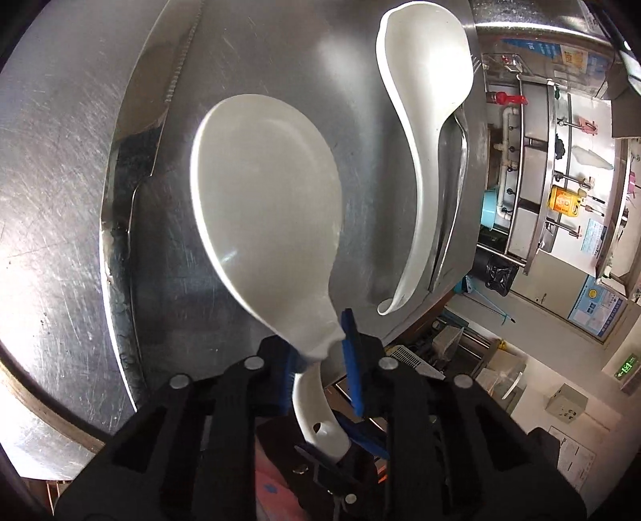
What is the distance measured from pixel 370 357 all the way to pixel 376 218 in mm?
92

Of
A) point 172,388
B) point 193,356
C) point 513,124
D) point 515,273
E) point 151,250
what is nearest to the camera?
point 172,388

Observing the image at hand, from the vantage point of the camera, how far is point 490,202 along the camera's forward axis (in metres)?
1.634

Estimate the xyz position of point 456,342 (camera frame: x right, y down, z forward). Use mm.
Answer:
(1433, 900, 2221)

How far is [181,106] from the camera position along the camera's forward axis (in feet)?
0.228

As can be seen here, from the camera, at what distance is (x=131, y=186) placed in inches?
2.77

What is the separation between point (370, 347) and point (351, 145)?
0.099 meters

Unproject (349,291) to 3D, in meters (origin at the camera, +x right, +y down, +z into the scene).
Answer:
(0.018, 0.022, 0.160)

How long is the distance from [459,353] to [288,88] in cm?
287.6

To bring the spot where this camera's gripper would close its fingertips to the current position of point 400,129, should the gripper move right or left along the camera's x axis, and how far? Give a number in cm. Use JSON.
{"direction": "right", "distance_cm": 5.1}

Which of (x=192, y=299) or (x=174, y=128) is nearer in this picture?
(x=174, y=128)

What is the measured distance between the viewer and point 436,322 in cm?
238.7

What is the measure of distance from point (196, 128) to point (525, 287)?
10.384 ft

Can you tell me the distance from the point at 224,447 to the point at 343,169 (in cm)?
12.7

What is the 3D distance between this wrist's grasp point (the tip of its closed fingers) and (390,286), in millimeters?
78

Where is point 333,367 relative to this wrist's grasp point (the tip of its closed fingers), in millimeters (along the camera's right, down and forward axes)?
(10, 51, 48)

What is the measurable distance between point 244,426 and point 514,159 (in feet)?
6.798

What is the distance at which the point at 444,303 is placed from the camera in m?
2.382

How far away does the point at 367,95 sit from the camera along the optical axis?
114 millimetres

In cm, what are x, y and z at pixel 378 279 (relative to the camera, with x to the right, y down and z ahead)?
(4.2, 1.5, 17.3)

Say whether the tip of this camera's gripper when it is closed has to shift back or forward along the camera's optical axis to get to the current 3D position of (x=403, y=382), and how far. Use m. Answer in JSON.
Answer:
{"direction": "back", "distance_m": 0.065}

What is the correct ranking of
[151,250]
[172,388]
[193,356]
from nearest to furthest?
[172,388] → [151,250] → [193,356]

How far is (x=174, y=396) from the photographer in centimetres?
5.7

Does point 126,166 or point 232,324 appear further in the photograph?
point 232,324

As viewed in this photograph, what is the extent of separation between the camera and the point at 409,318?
0.226m

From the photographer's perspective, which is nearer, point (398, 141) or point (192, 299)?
point (192, 299)

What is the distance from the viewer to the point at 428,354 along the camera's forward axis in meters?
2.126
